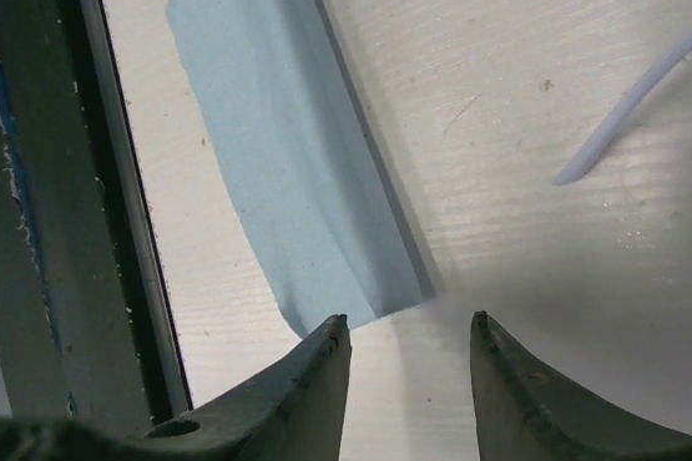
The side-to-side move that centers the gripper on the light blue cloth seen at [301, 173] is 3.7 centimeters to the left.
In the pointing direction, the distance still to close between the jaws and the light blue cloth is 6.0 centimeters.
